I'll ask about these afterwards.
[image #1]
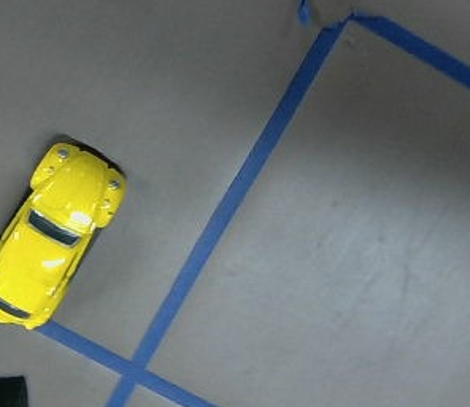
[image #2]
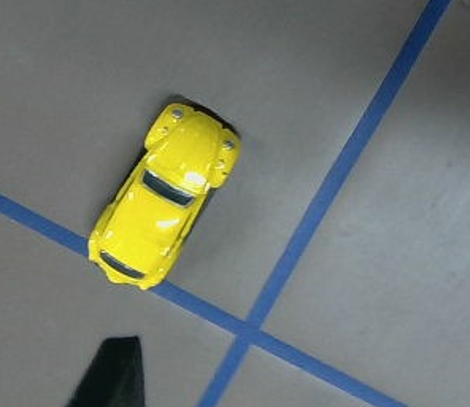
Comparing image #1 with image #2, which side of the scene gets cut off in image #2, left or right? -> right
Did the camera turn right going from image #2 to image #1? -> yes
